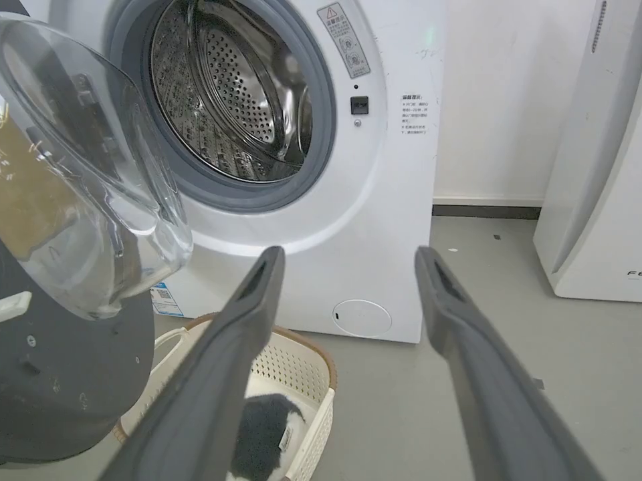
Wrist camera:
> Estimate how far from the lens pixel (352, 421) is.
22.9 inches.
> Of pixel (518, 248) and pixel (624, 443), which is a longer way from the camera?
Pixel (518, 248).
> Report the depth value at pixel (287, 99).
32.3 inches.
> Given pixel (89, 279) and pixel (208, 62), return the one closer to the camera.
Pixel (89, 279).
> Tell me how far into the scene pixel (594, 445) sits, measured from the camera.
18.9 inches.
